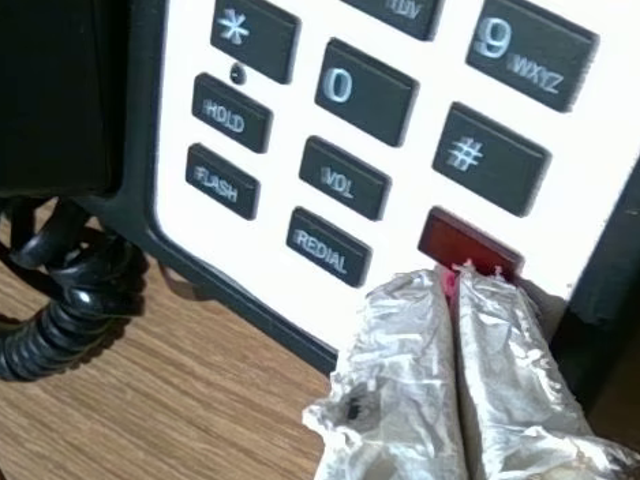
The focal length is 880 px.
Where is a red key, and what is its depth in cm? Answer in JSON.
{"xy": [467, 240], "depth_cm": 12.0}
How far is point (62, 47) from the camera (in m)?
0.13
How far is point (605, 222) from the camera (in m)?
0.11
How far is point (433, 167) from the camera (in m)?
0.12
